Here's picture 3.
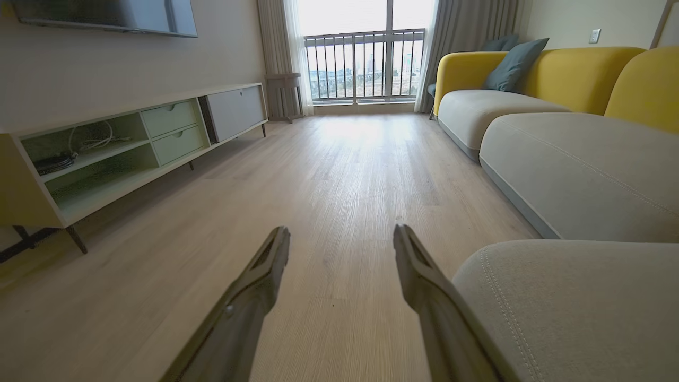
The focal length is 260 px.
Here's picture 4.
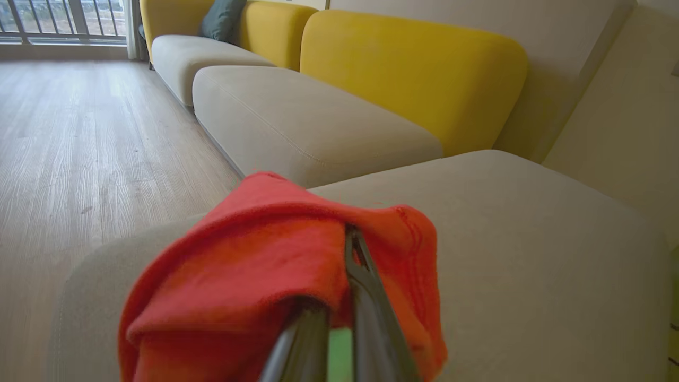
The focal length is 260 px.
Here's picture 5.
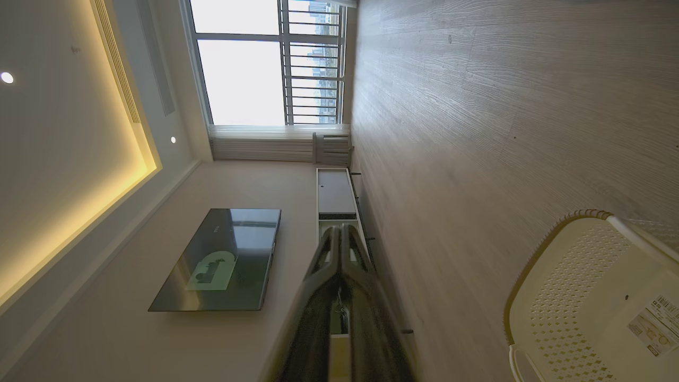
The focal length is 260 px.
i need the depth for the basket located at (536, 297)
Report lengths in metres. 0.41 m.
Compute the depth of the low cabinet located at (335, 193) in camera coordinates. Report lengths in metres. 2.40 m.
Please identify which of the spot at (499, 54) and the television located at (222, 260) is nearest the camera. The spot at (499, 54).
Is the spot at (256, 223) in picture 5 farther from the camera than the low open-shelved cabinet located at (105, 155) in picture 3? Yes.
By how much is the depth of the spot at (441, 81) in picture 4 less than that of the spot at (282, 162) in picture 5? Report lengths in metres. 2.91 m.
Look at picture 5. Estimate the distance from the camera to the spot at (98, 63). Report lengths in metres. 2.55 m.
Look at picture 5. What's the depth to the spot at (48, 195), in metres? 1.90 m.
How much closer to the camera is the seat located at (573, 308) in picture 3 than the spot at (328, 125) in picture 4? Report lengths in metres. 0.43 m.
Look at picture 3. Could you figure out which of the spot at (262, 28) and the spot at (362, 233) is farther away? The spot at (262, 28).
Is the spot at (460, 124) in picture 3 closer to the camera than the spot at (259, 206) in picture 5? Yes.
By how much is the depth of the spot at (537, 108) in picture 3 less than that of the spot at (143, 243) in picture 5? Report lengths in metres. 0.99 m.
